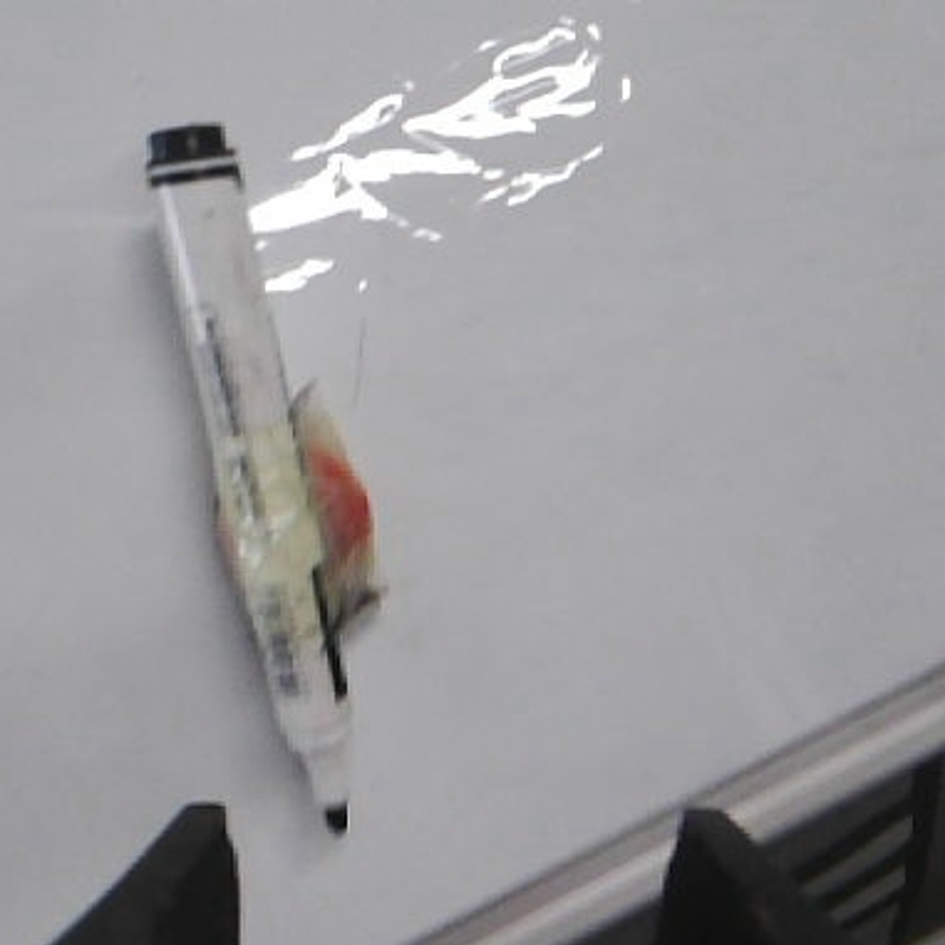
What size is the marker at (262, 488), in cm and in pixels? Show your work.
Real size ≈ 13.3 cm
Edges: (183, 128), (339, 833)
Size in the image = sqrt((339 - 183)^2 + (833 - 128)^2) = 722 px
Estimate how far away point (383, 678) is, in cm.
25.4
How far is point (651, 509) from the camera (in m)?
0.260
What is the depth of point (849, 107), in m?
0.251
